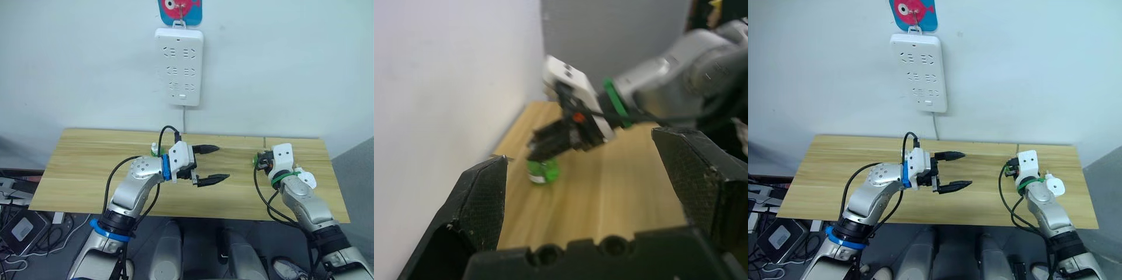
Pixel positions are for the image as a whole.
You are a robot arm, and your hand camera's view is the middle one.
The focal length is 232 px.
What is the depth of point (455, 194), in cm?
7.2
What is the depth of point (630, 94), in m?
0.26
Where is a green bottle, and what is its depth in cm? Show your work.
Pixel: (544, 170)
Edges: (529, 173), (558, 170)
Apparent size = sqrt((558 - 529)**2 + (173 - 170)**2) = 29 px
Physical size ~ 4.1 cm
Distance from the camera = focal length * physical size / apparent size = 232 * 4.1 / 29 = 32.8 cm
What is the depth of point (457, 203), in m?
0.07
